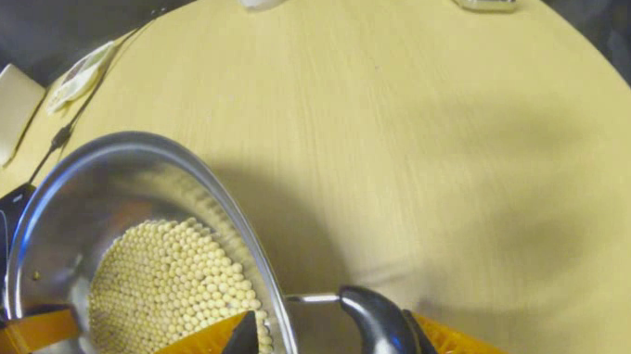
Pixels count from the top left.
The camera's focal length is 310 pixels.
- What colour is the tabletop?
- Pale yellow
- Range to the point at 175,197? Tell me briefly.
- Close to 18.6 centimetres.
- i need the depth for the pot at 145,275
Tell me briefly.
- Somewhere near 19.5 centimetres.
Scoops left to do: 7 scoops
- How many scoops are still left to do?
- There are 7 scoops left to do.
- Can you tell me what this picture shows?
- A shiny metal pan or bowl holding many small, round, pale beans or beads sits on a light wood-look table, with orange and black gripper parts at the bottom edge.
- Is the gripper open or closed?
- Open
